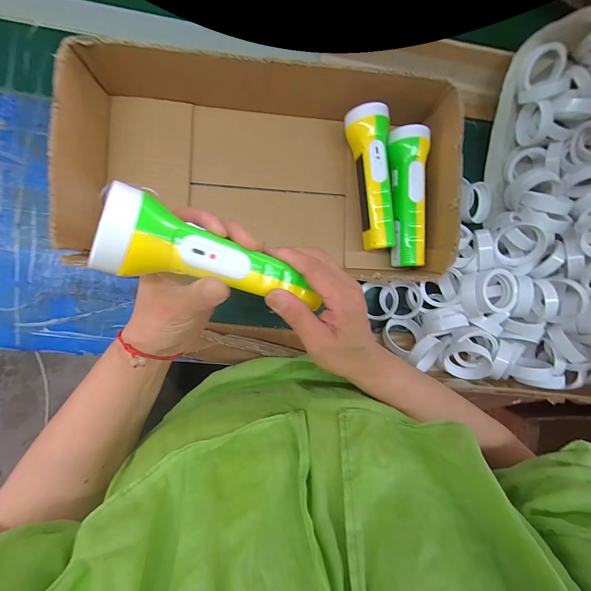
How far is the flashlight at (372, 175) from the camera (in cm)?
36.4
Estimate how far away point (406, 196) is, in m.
0.344
